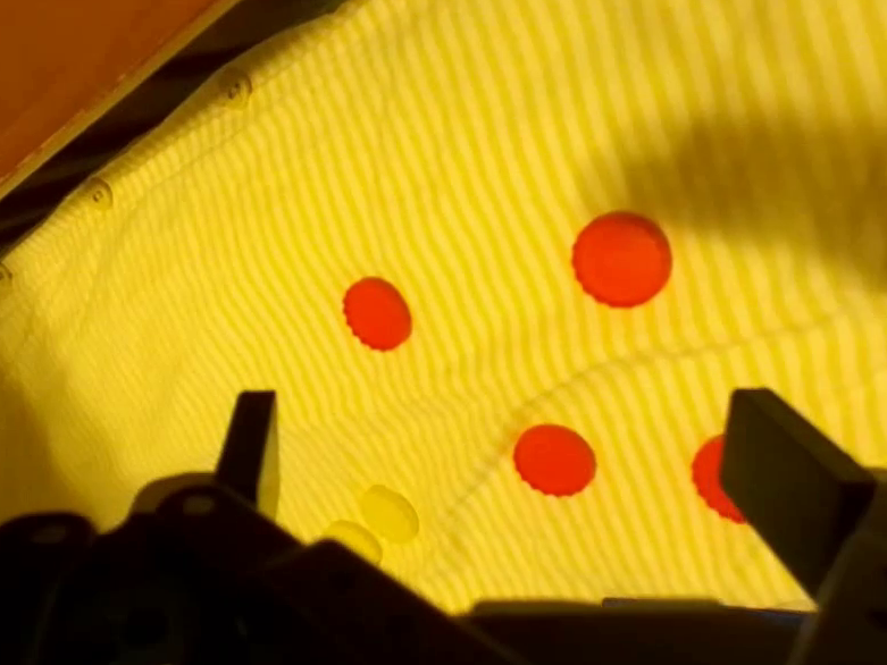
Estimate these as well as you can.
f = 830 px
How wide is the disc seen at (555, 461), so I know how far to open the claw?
1.3 inches
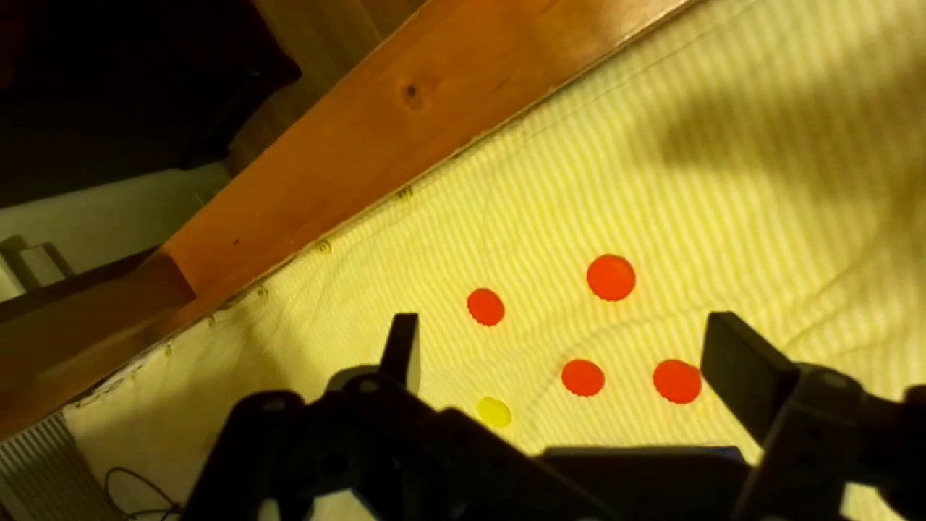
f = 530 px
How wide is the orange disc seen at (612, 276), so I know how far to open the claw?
1.3 inches
